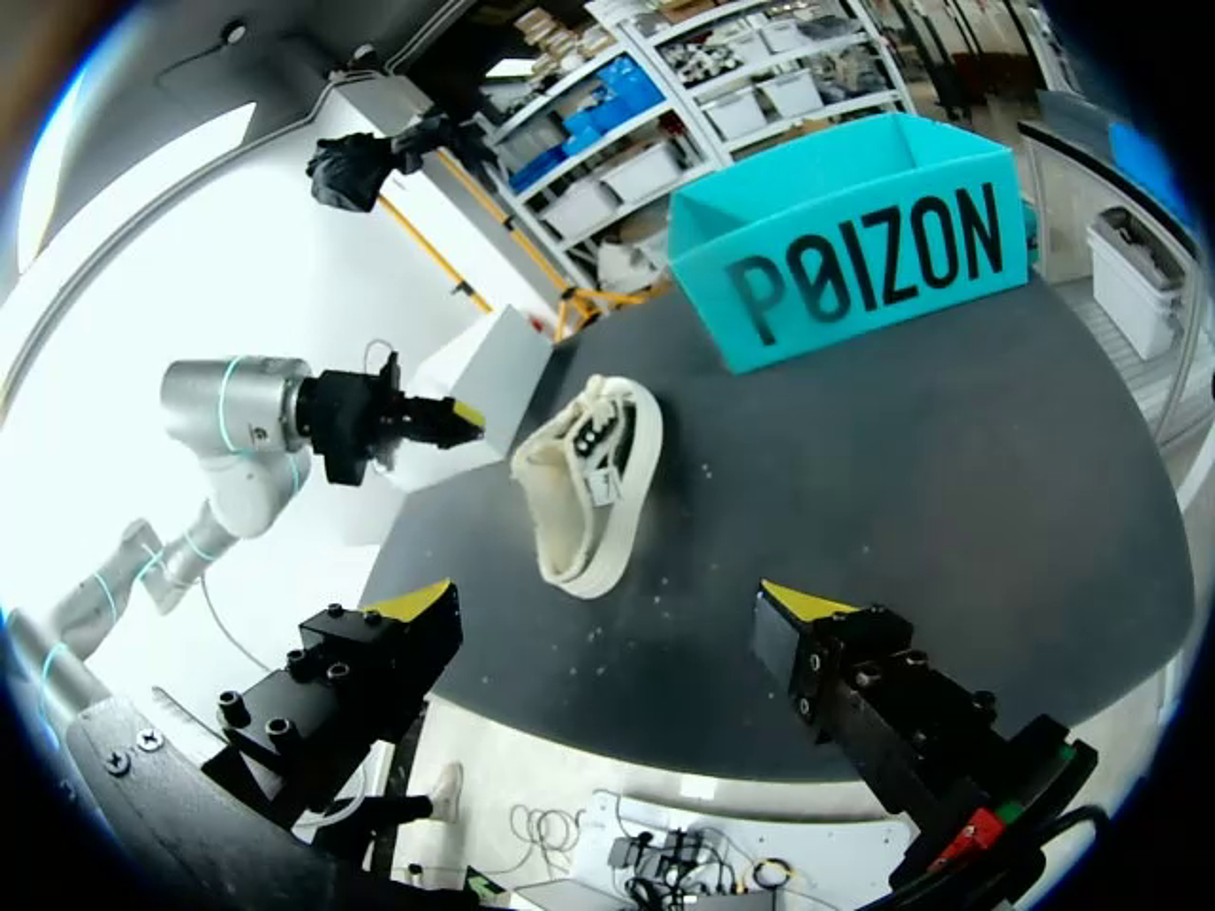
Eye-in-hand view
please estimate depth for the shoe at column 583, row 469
About 37.0 centimetres.
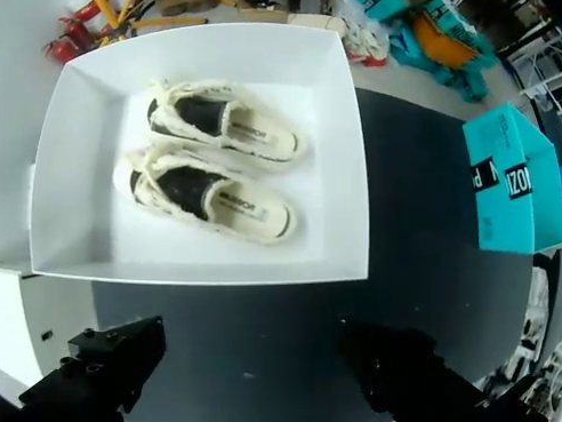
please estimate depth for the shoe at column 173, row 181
About 27.4 centimetres.
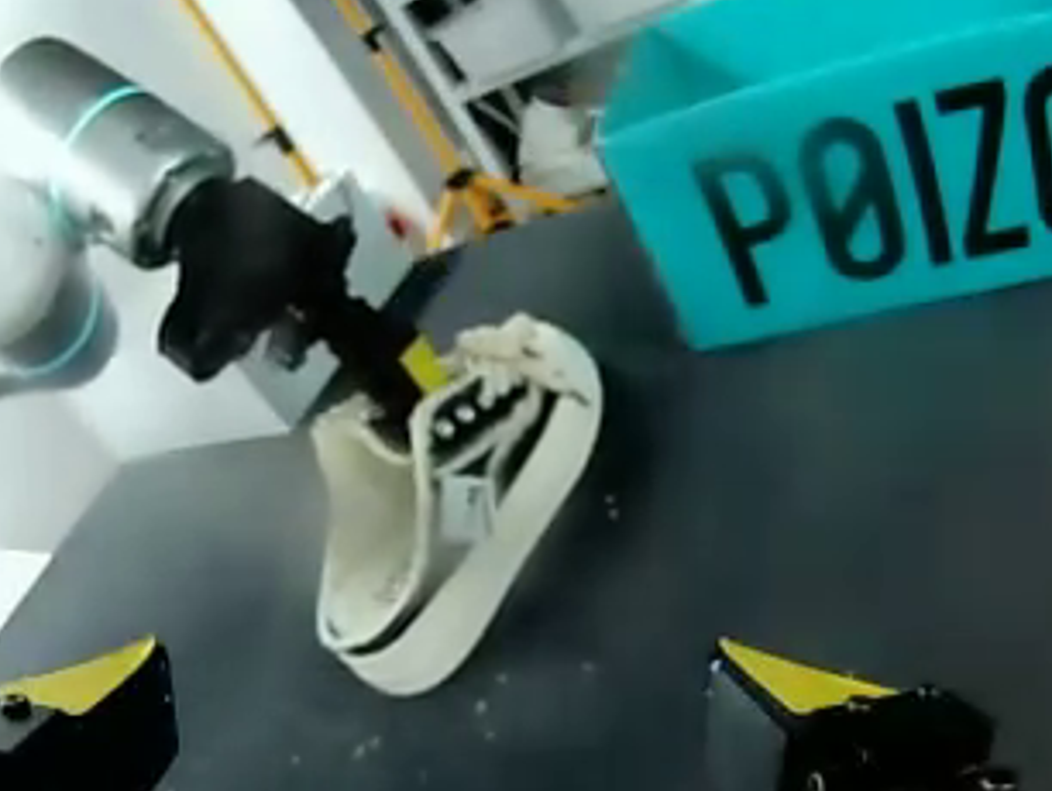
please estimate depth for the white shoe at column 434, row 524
About 36.2 centimetres.
